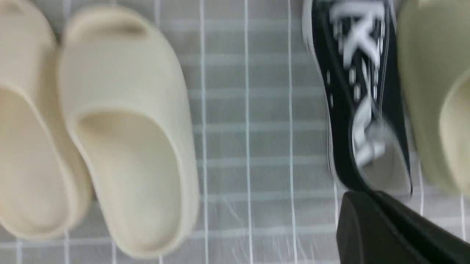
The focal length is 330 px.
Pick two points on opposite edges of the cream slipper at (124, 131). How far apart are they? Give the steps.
Physical span ≈ 10.4 cm
Edges: (74, 142), (190, 118)
Span in the image = √((190 - 74)² + (142 - 118)²) = 118 px
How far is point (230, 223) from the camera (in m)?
0.34
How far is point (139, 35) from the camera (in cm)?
29.2
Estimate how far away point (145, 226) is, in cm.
31.7
